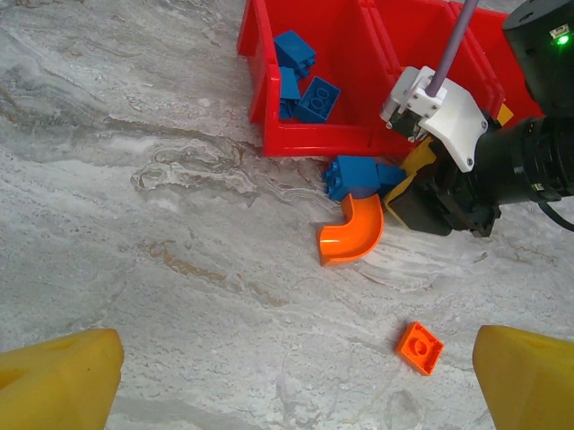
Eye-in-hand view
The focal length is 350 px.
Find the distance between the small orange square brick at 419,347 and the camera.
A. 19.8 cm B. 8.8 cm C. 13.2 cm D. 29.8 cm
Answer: D
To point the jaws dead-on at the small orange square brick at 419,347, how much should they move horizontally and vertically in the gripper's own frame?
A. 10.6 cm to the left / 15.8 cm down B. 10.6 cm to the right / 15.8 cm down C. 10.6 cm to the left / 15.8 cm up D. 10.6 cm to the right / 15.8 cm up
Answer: B
